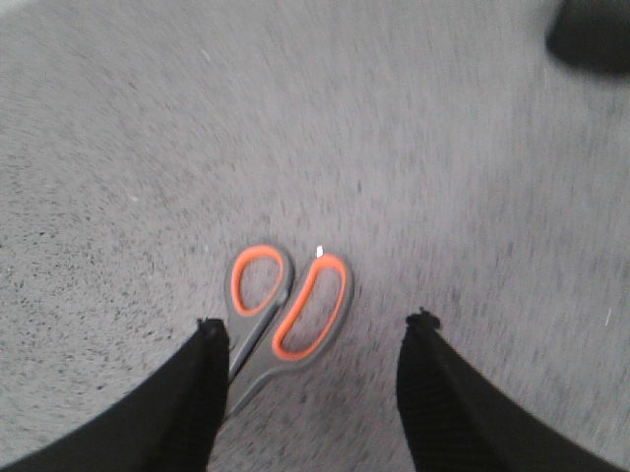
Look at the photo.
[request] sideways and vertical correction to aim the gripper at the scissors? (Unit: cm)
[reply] left by 2.8 centimeters; down by 9.2 centimeters
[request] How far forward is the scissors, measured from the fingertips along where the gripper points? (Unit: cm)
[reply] 12.3 centimeters
